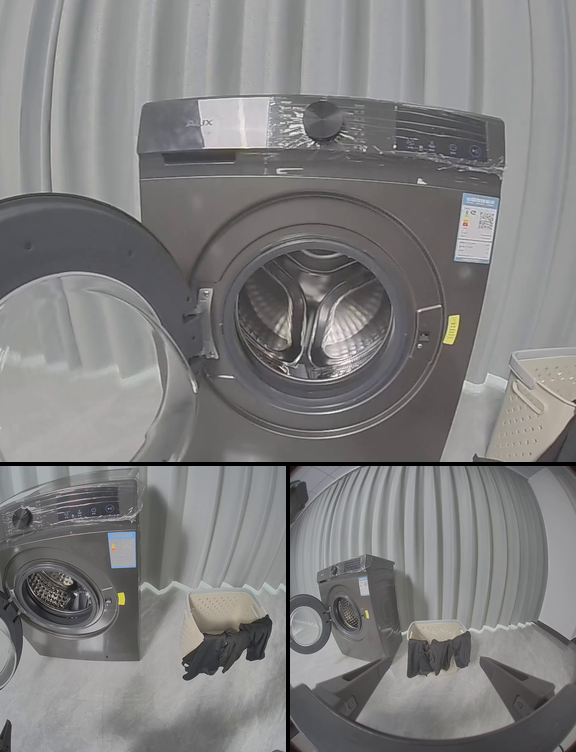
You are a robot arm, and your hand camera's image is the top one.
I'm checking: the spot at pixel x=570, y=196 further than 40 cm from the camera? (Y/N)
Y.
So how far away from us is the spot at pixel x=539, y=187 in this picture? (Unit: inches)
38.8 in.
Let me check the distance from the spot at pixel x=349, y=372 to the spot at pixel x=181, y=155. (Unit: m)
0.494 m.
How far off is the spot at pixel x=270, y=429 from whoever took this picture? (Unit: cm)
54.5 cm.
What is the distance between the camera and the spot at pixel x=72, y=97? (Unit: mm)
1017 mm.
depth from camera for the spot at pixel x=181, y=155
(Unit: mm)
506 mm.
